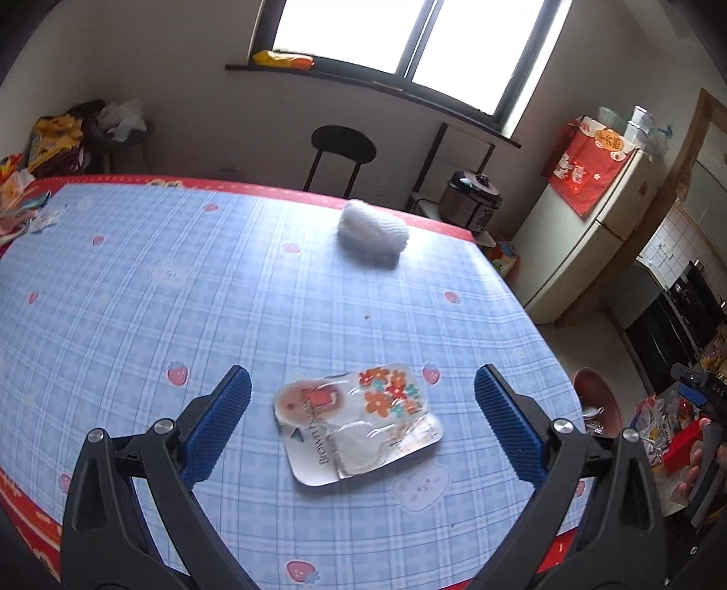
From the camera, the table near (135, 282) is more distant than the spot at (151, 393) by 7.4 cm.
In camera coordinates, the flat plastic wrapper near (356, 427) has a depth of 26.3 cm.
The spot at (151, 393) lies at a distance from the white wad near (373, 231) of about 38.1 cm.
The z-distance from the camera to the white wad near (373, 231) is 43.8 cm.
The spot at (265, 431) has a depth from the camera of 23.4 cm.
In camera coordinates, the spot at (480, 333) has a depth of 41.0 cm.
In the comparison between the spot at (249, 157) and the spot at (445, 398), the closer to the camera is the spot at (445, 398).
